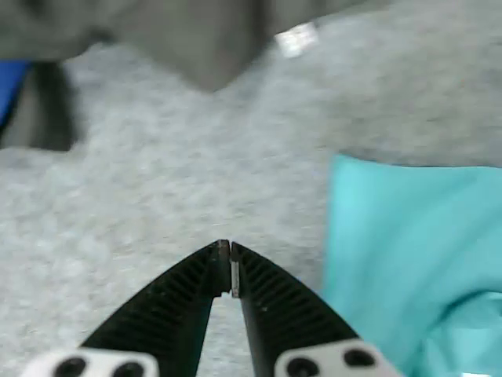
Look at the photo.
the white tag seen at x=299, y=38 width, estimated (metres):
0.013
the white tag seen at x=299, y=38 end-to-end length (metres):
0.019
